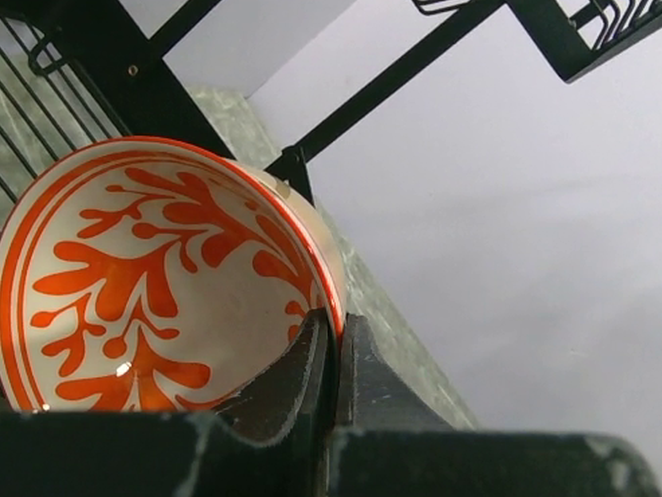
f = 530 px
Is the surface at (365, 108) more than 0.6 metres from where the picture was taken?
no
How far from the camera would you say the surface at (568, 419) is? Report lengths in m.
0.601 metres
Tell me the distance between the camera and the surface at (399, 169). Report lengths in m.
0.595 metres
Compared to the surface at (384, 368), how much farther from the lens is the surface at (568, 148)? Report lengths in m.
0.443 metres
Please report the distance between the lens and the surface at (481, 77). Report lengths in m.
0.557 metres
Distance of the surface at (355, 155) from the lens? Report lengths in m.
0.605 metres
